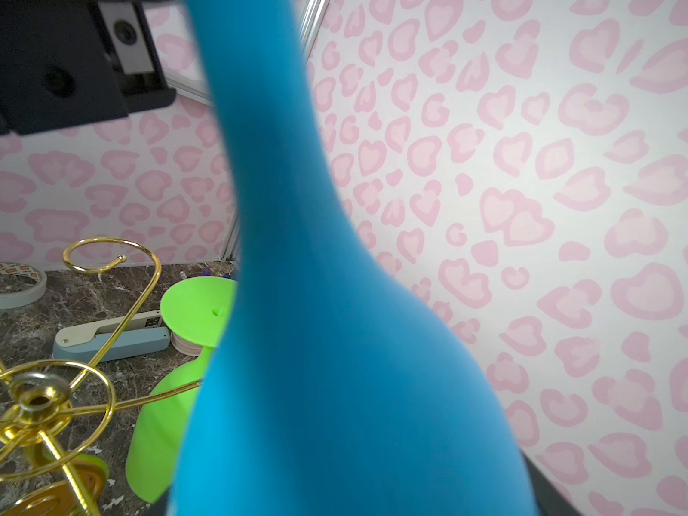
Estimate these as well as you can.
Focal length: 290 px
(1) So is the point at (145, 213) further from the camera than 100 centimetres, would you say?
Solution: no
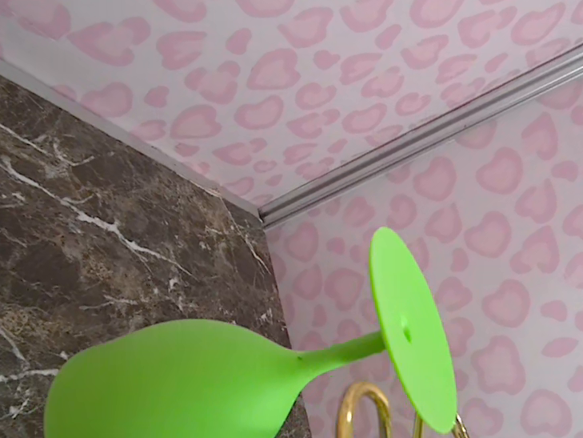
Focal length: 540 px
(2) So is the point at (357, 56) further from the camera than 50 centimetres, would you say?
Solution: yes
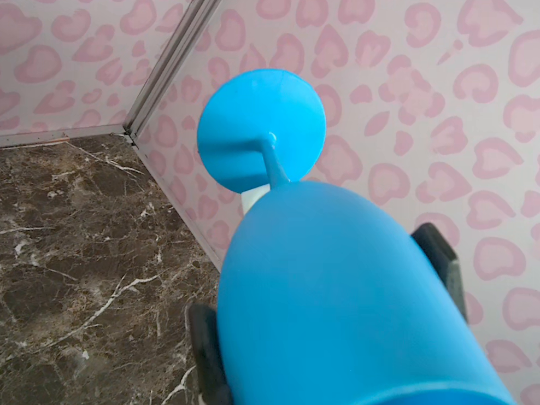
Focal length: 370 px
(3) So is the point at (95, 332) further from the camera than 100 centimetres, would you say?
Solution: no
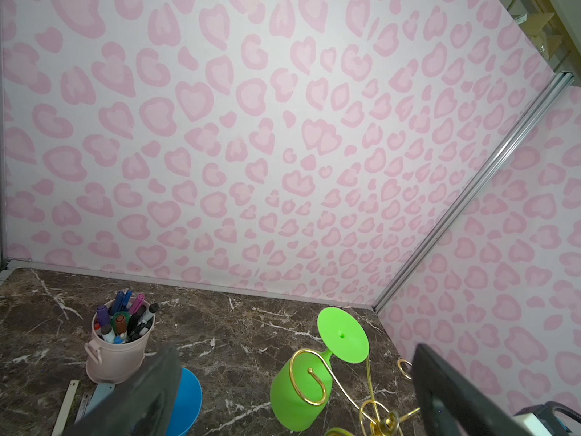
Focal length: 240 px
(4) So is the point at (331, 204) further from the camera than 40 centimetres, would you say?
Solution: yes
